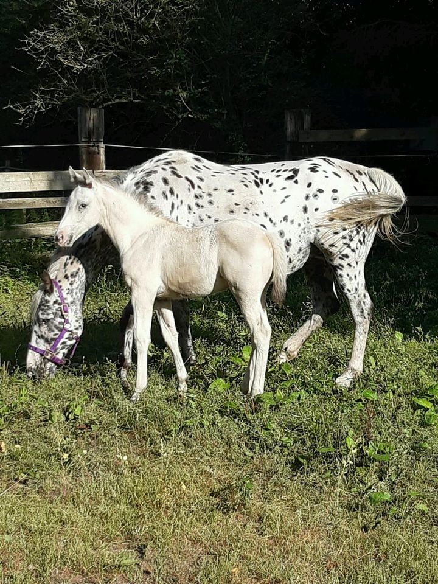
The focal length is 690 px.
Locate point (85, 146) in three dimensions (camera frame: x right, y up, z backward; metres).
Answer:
(-1.76, 1.93, -9.16)

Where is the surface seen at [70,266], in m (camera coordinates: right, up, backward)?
(-1.18, 0.20, -5.52)

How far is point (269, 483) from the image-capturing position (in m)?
3.95

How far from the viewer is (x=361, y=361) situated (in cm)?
567

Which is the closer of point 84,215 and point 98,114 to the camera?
point 84,215

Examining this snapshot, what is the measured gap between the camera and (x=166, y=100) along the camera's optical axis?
13.9 m

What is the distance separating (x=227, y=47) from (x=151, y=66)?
1.61 m

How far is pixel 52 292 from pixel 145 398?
4.09 feet

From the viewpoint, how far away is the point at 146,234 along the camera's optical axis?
16.1 ft

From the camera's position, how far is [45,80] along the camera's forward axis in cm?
1531

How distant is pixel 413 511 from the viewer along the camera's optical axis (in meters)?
3.69

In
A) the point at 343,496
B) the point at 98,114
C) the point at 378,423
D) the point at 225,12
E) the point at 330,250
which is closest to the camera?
the point at 343,496

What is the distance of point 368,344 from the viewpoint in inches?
249

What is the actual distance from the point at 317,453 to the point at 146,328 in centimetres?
145

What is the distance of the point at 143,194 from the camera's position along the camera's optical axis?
522 centimetres

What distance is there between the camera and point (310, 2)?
1323cm

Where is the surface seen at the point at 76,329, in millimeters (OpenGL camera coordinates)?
(-1136, -299, -5547)

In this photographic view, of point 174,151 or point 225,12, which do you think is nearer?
point 174,151

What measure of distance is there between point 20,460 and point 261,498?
148 centimetres

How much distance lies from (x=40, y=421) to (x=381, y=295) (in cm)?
448

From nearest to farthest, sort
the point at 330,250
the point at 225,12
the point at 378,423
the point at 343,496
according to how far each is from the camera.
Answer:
the point at 343,496, the point at 378,423, the point at 330,250, the point at 225,12

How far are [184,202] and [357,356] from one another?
1876 mm

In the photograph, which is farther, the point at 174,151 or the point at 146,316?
the point at 174,151
